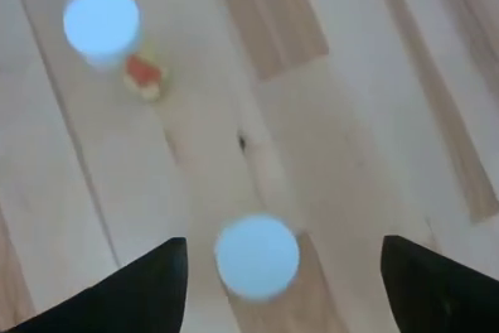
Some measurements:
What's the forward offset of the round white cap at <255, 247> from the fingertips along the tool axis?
The along-axis distance from the fingertips to the round white cap at <255, 247> works out to 0.7 inches.

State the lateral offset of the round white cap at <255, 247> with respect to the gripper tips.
Seen from the wrist camera, the round white cap at <255, 247> is offset from the fingertips by 0.3 inches to the left.

